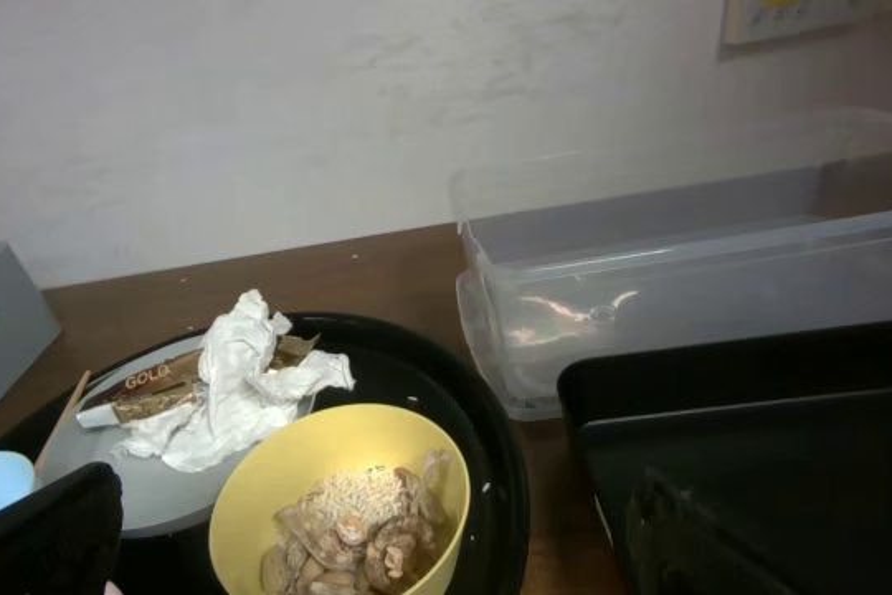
Query: how far ahead along the gripper direction is the tray at 742,432
A: 3 inches
B: 6 inches
Result: B
Query: Determine whether the bowl at 341,480 or the tub at 676,263 is closer to the gripper's fingertip.
A: the tub
B: the bowl
Result: B
Query: The gripper must shift which way to line up with the tray at 742,432, left or right?
A: right
B: left
Result: A
